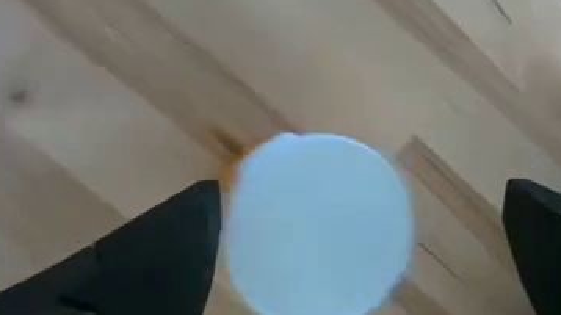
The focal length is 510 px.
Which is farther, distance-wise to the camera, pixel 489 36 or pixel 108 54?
pixel 489 36

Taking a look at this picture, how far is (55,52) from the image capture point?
0.17m

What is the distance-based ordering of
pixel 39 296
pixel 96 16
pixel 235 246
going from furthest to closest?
pixel 96 16
pixel 235 246
pixel 39 296

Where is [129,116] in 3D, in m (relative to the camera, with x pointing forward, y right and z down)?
(0.179, -0.051, -0.014)

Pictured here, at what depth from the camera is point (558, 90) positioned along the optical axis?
0.21m

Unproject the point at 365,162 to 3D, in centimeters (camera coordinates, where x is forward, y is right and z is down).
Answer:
(13.4, 2.3, 0.1)

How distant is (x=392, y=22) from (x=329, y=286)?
109 millimetres

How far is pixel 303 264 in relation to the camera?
133 mm

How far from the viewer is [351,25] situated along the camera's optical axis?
0.628 feet

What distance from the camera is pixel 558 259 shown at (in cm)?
8.6

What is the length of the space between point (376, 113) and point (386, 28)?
0.03 metres

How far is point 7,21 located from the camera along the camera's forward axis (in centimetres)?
17.0

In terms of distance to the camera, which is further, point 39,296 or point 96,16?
point 96,16

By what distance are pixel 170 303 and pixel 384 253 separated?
0.07 m

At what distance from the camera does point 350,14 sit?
191 mm

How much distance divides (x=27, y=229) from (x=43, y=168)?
20mm

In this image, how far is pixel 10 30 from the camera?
0.560 feet

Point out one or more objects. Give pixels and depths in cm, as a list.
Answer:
- white-capped bottle (320, 231): 13.3 cm
